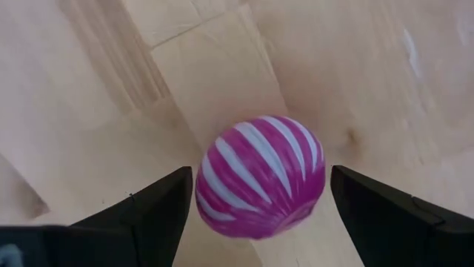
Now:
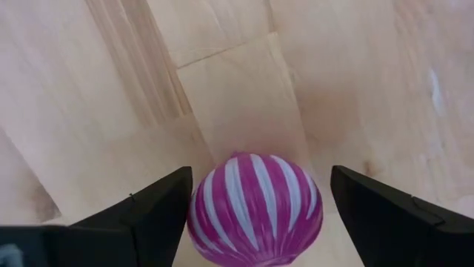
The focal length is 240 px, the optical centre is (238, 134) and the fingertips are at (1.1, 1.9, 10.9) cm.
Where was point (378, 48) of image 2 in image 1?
[351, 13]
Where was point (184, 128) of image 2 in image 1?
[164, 110]
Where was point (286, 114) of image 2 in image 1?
[265, 86]
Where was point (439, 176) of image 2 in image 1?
[422, 138]
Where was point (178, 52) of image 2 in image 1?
[149, 31]
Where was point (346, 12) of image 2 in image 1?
out of view
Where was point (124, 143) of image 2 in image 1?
[105, 131]
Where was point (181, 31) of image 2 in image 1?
[150, 9]
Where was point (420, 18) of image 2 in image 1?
out of view
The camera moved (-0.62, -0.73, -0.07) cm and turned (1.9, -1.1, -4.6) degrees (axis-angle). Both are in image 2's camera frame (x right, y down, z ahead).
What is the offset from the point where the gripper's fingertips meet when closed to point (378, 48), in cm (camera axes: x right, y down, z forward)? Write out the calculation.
In image 1: (351, 13)
Lens distortion: small
Without the rotation = (351, 13) rotated by (-1.9, 1.1, 4.6) degrees = (364, 31)
Parallax in y = 31 − 48 = -17 px
Pixels from centre = 31 − 134 = -103 px
Depth = (focal length × move down − pixels from centre × move ahead) ÷ parallax = (240 × (-0.73) − (-103) × (-0.07)) ÷ (-17) = (-175.2 − 7.21) ÷ (-17) = -182.41 ÷ (-17) = 10.7 cm
Right of the camera = (x − centre x) × depth ÷ focal length = (378 − 238) × 10.7 ÷ 240 = 6.2 cm
Down from the camera = (y − centre y) × depth ÷ focal length = (48 − 134) × 10.7 ÷ 240 = -3.8 cm
From the fingertips = (right, down, depth) − fingertips = (6.2, -3.8, 10.7) − (1.1, 1.9, 10.9) = (5.1, -5.7, -0.2) cm
Is that point where the fingertips would close? no
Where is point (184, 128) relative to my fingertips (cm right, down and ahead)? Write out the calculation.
In image 1: (164, 110)
Lens distortion: small
Without the rotation = (164, 110) rotated by (-1.9, 1.1, 4.6) degrees = (171, 113)
Parallax in y = 113 − 128 = -15 px
Pixels from centre = 113 − 134 = -21 px
Depth = (focal length × move down − pixels from centre × move ahead) ÷ parallax = (240 × (-0.73) − (-21) × (-0.07)) ÷ (-15) = (-175.2 − 1.47) ÷ (-15) = -176.67 ÷ (-15) = 11.8 cm
Right of the camera = (x − centre x) × depth ÷ focal length = (184 − 238) × 11.8 ÷ 240 = -2.7 cm
Down from the camera = (y − centre y) × depth ÷ focal length = (128 − 134) × 11.8 ÷ 240 = -0.3 cm
From the fingertips = (right, down, depth) − fingertips = (-2.7, -0.3, 11.8) − (1.1, 1.9, 10.9) = (-3.8, -2.2, 0.9) cm
Is that point where the fingertips would close? maybe
